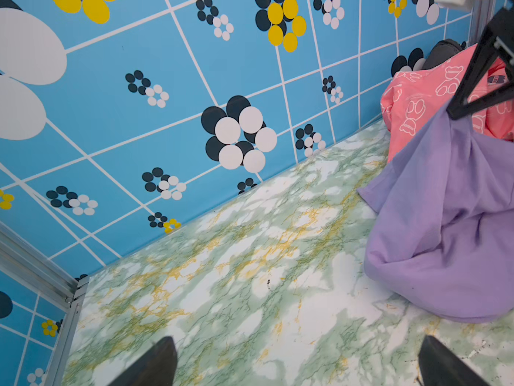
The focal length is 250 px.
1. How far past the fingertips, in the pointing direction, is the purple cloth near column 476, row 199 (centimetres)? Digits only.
19.6
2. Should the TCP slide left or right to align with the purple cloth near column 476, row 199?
right
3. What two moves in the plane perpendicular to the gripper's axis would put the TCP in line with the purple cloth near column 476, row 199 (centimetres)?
21.3 right / 3.3 down
